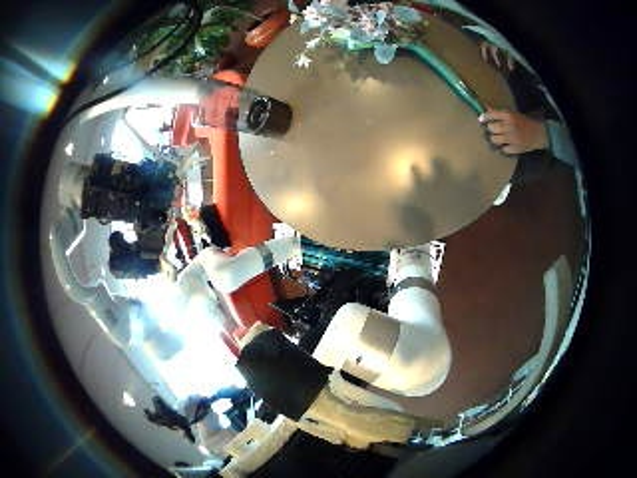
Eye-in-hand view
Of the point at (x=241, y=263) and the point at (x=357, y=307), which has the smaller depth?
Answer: The point at (x=357, y=307).
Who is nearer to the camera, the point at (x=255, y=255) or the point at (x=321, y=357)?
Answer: The point at (x=321, y=357).
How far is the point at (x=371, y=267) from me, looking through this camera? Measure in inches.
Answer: 17.0 in.
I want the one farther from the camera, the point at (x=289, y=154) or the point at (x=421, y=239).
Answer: The point at (x=289, y=154).
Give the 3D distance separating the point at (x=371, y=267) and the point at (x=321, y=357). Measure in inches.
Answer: 13.1 in.
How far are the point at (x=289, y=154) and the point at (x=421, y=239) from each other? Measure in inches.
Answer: 16.0 in.
